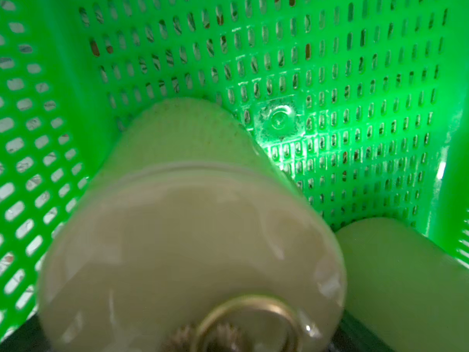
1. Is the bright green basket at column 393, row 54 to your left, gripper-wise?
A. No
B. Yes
A.
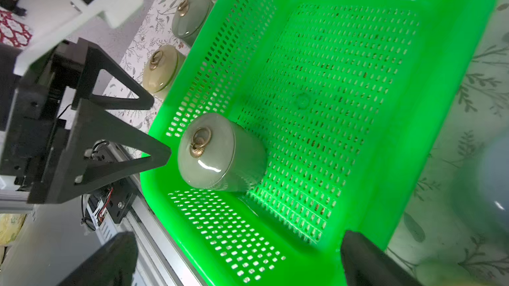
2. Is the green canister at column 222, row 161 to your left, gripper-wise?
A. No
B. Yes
B.
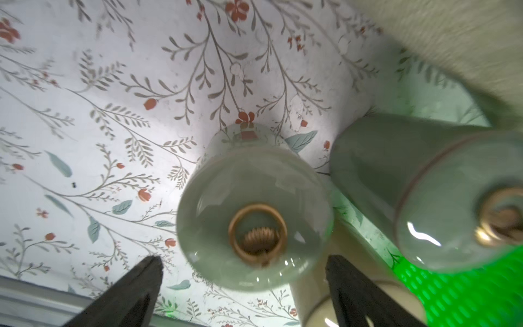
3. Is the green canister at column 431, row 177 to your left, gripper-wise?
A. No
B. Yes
A.
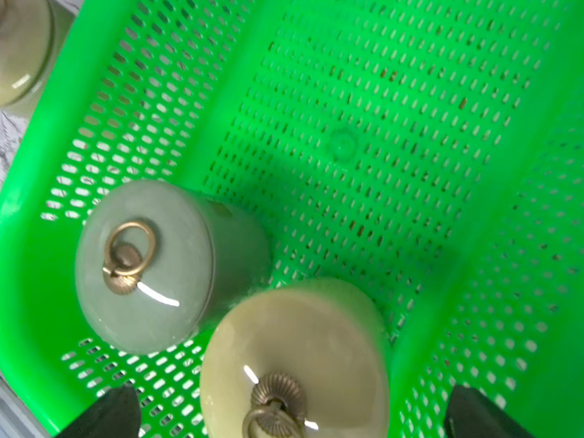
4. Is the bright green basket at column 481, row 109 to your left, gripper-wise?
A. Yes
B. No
B.
